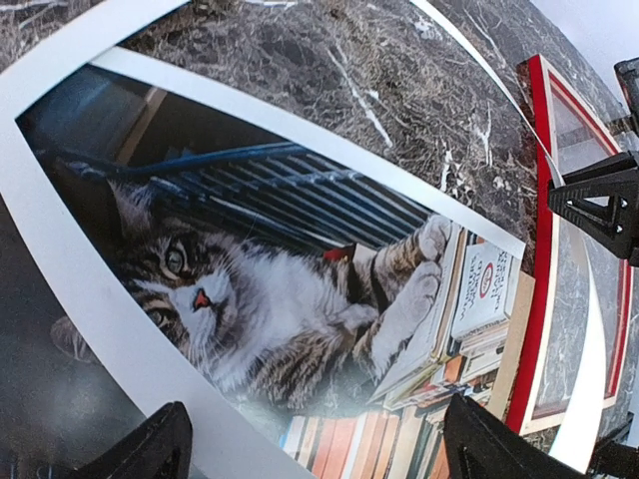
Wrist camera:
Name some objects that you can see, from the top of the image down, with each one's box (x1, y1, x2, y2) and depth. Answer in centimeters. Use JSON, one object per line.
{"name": "red picture frame", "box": [506, 55, 633, 434], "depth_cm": 24.9}
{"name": "cat photo print", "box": [16, 64, 518, 441], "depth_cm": 19.4}

